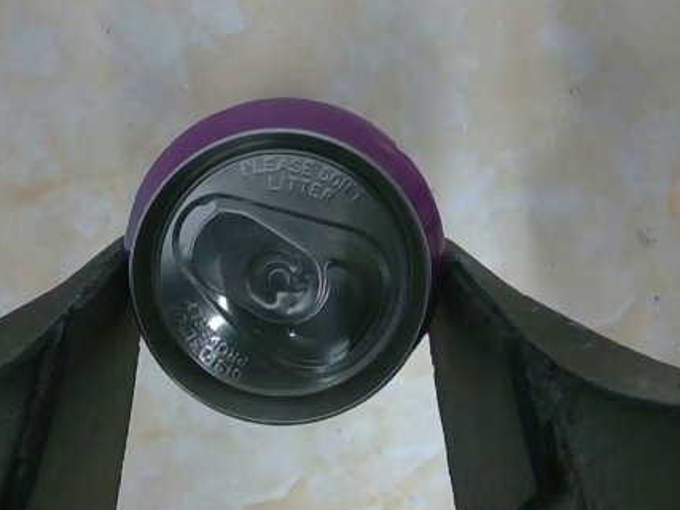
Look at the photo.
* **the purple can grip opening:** 2 inches
